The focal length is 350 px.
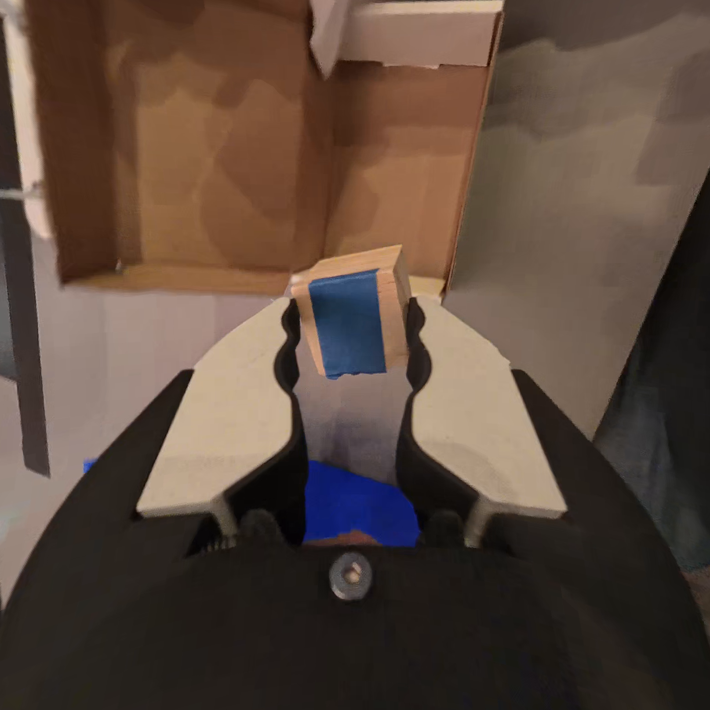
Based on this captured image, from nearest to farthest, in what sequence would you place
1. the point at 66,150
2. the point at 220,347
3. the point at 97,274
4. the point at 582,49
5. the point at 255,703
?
the point at 255,703
the point at 220,347
the point at 66,150
the point at 97,274
the point at 582,49

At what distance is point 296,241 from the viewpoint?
23.3 centimetres

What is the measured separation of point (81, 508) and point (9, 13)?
1.431 feet

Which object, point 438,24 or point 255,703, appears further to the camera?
point 438,24

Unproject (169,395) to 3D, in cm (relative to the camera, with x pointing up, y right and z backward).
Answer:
(-0.9, -4.4, -8.4)

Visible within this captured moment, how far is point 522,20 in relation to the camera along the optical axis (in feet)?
0.663

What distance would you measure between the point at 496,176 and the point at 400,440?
8.64 inches

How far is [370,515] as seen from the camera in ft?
1.091

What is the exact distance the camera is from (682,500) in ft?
0.856

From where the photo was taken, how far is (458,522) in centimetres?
6.1

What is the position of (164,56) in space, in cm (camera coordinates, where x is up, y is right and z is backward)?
(15.4, -9.8, -17.0)

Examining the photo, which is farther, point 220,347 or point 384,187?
point 384,187

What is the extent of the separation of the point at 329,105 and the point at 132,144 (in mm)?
132

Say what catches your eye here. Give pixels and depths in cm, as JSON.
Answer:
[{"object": "open box", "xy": [393, 163], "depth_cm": 24.6}, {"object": "wooden cube", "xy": [354, 314], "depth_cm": 12.9}]

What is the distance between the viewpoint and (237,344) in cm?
10.1

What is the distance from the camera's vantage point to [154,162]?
186 millimetres

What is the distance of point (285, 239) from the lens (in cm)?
22.9

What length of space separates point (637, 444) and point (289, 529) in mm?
302
